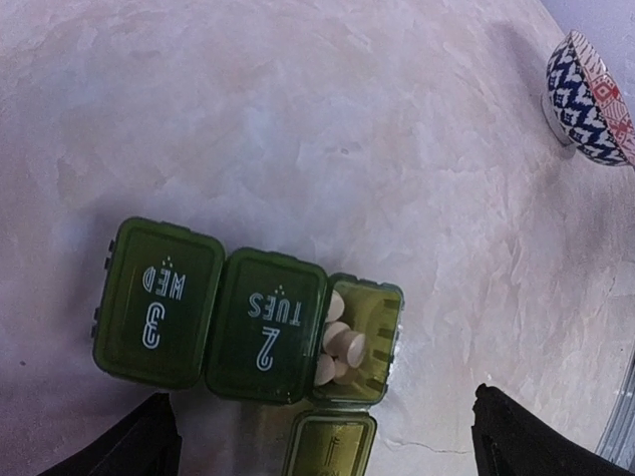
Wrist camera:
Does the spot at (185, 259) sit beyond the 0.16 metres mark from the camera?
No
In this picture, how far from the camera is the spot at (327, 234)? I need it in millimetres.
It's roughly 131 millimetres from the lens.
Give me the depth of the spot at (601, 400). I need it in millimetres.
It's roughly 208 millimetres from the lens.
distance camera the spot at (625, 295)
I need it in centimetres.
About 25.6 centimetres.
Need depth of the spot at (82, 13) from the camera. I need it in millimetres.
Looks like 105 millimetres.
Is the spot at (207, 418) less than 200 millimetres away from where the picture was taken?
Yes
